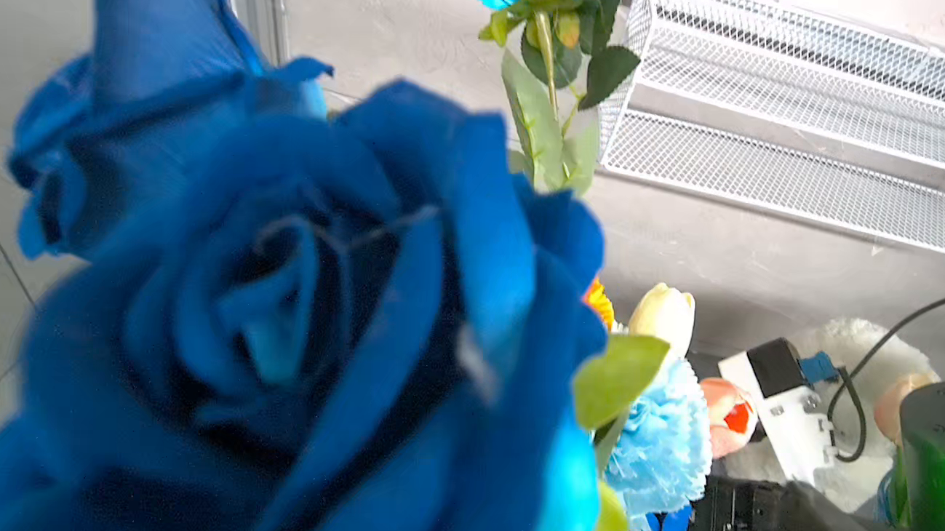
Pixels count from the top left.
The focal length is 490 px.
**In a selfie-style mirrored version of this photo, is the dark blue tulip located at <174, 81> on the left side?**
No.

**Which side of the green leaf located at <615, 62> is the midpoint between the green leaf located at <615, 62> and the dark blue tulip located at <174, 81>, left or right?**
Left.

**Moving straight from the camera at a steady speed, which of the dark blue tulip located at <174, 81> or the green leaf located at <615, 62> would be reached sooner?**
The dark blue tulip.

